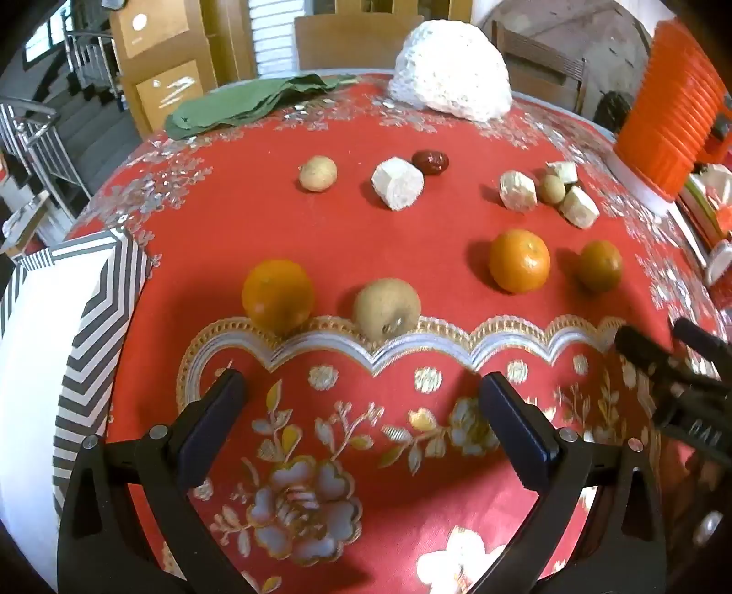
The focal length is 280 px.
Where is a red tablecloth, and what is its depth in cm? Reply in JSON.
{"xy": [411, 238], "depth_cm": 15.8}
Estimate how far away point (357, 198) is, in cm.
17.7
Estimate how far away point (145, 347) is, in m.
0.120
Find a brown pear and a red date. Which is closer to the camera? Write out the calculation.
Brown pear: pixel (387, 306), depth ≈ 10.8 cm
Red date: pixel (430, 161), depth ≈ 18.0 cm
Compare the depths: 10.8 < 18.0
Closer to the camera: brown pear
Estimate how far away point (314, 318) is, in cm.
13.1
